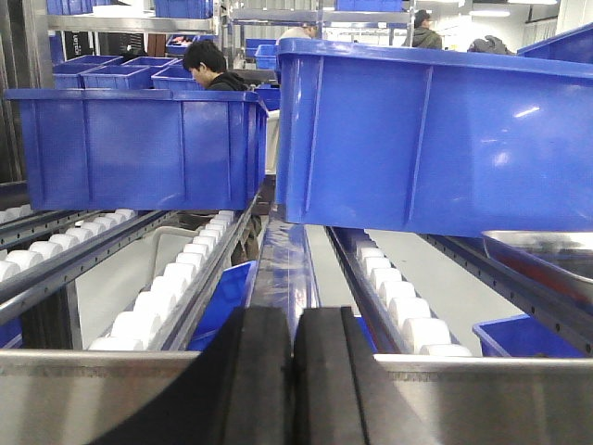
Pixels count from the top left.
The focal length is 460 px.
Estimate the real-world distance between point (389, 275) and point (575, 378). 212 mm
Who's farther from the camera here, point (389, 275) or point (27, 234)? point (27, 234)
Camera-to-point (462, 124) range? 436 mm
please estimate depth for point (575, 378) 169 mm
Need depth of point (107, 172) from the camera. 670 mm
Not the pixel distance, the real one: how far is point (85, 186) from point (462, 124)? 519 mm
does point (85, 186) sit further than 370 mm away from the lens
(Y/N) Y
